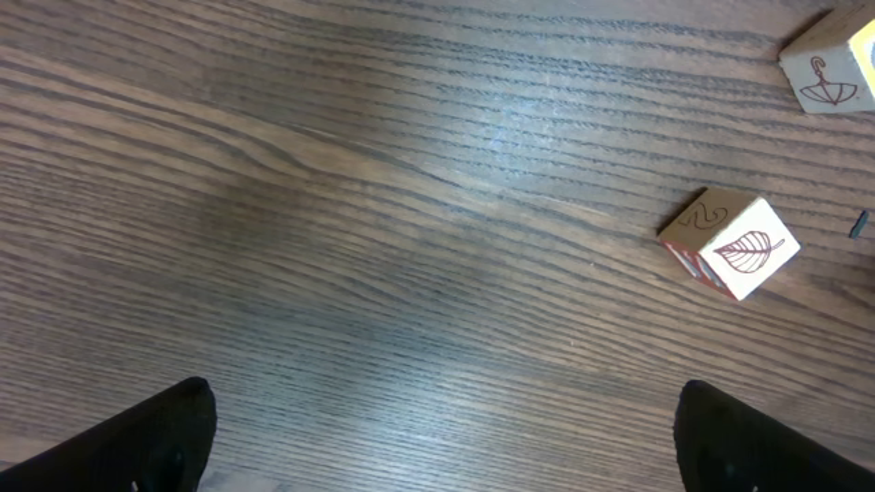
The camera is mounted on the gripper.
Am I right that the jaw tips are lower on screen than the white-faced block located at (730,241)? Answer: yes
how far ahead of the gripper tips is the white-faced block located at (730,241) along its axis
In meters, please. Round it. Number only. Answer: 0.08
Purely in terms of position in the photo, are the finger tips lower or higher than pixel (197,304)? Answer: lower
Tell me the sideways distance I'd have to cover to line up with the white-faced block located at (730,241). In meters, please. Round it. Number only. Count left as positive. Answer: -0.11
